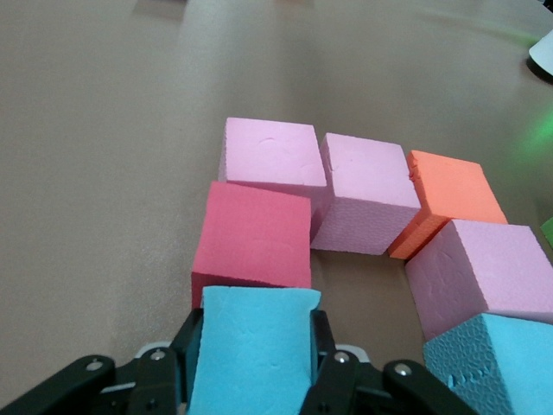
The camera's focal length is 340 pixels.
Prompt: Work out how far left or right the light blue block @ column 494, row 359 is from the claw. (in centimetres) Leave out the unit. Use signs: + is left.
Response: -11.6

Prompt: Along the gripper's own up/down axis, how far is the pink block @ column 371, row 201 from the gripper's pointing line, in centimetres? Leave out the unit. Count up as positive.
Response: 6.4

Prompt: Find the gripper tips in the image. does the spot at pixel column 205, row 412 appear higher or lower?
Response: lower

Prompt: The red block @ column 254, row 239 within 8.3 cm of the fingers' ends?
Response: yes

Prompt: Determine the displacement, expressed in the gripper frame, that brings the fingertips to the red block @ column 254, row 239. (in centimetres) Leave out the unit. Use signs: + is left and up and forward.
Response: (0.2, 4.6, 1.3)

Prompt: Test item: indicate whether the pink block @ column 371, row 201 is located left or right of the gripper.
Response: right

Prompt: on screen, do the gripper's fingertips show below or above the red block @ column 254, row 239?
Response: below

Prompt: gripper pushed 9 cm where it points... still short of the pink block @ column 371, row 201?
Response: no

